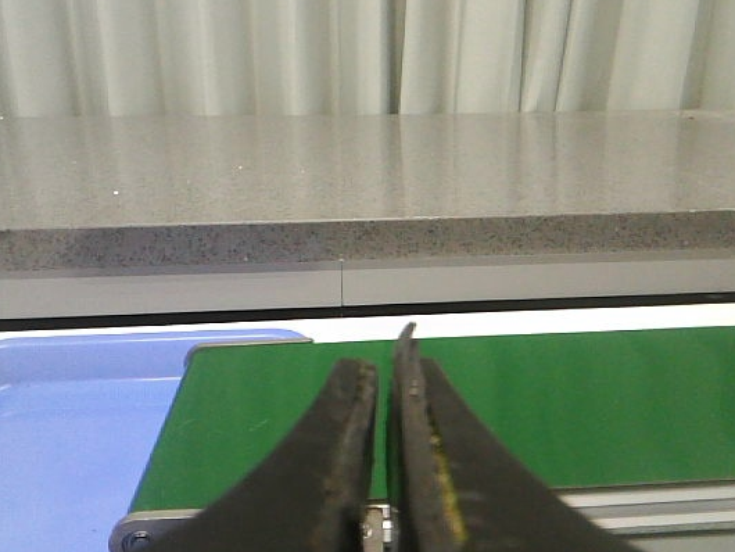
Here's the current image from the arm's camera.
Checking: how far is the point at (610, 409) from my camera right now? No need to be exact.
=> 36 cm
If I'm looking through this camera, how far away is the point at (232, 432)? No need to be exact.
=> 36 cm
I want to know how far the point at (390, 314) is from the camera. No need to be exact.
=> 64 cm
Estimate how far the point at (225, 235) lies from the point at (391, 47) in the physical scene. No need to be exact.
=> 70 cm
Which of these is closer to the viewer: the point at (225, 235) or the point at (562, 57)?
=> The point at (225, 235)
